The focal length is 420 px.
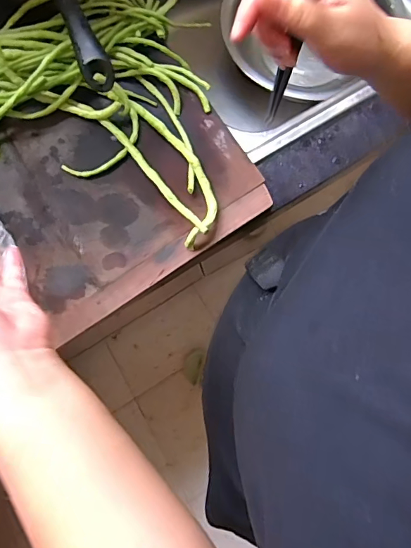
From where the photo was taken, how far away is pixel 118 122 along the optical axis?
51.9cm

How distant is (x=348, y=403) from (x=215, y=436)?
1.056 ft

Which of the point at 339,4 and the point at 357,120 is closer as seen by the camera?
the point at 339,4

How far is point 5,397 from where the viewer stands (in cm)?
28.7

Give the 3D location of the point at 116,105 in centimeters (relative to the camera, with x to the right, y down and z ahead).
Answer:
(-10.7, -20.5, 48.7)

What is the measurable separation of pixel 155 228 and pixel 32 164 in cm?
17.1

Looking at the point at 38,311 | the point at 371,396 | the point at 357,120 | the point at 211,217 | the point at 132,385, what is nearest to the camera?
the point at 371,396

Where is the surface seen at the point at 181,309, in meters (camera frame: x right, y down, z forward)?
(-0.071, 0.090, 1.331)

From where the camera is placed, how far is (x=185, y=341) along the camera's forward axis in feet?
4.338

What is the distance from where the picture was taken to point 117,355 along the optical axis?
1304 mm

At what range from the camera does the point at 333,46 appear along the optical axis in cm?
24.5

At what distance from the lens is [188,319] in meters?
1.330

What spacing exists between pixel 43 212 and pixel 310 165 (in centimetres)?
33.5

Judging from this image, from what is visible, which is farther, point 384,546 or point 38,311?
point 38,311

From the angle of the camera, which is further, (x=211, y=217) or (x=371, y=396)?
(x=211, y=217)

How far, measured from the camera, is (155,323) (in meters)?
1.321

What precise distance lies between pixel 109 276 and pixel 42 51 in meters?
0.281

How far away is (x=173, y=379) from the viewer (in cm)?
131.3

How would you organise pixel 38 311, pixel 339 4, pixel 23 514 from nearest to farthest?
pixel 339 4 → pixel 23 514 → pixel 38 311

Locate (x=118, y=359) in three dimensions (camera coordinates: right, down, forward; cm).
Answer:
(-24.7, 22.8, 130.3)

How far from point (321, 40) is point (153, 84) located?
1.035 feet

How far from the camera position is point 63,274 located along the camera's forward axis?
1.642ft

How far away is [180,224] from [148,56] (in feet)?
0.708
